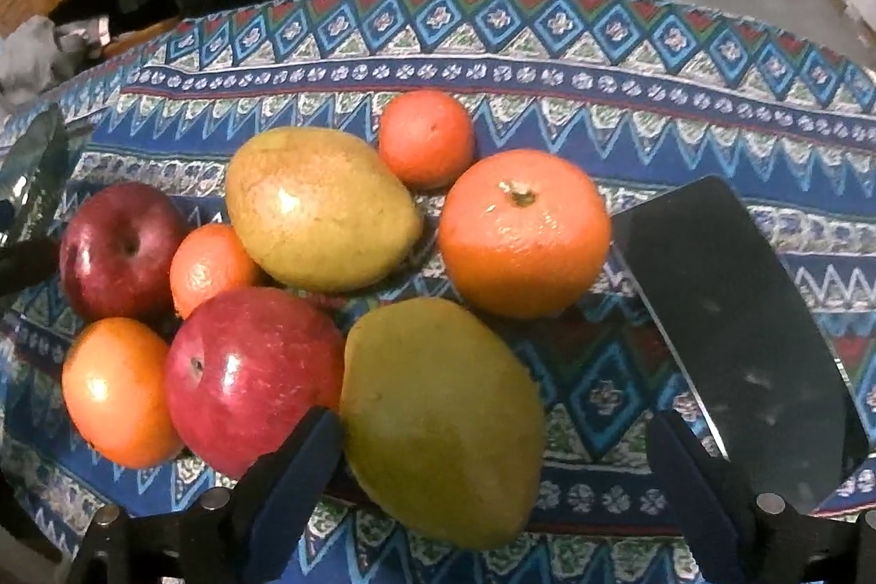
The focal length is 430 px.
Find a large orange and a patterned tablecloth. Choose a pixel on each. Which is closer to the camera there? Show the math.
Large orange: pixel (525, 234), depth: about 13.4 cm
Patterned tablecloth: pixel (580, 62), depth: about 21.1 cm
Depths: 13.4 < 21.1
Answer: large orange
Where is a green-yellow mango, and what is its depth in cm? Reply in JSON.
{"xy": [442, 420], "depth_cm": 10.6}
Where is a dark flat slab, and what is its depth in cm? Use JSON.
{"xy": [738, 338], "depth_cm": 15.6}
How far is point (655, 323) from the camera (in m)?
0.170
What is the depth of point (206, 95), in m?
0.220
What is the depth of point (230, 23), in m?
0.229
